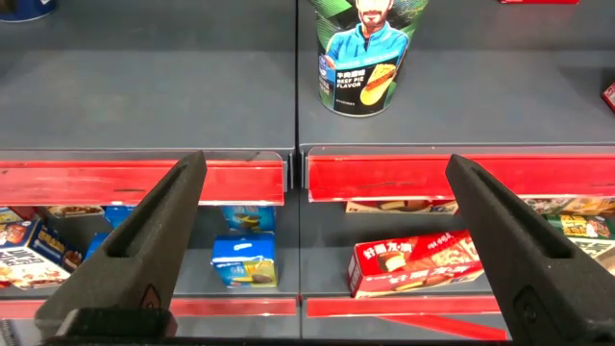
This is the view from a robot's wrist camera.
For this image, determine the depth of pixel column 226, row 51.
=> 33.0 centimeters, roughly.
If I'm looking through this camera, how far away is pixel column 209, row 253?
=> It's about 59.3 centimeters away.
From where this photo was taken, how far away is pixel column 275, row 193?
=> I'd estimate 26.1 centimeters.
How much distance separates the camera from pixel column 538, row 96?
=> The depth is 29.2 centimeters.
Tell me the distance between the camera and pixel column 397, row 253.
=> The depth is 50.5 centimeters.
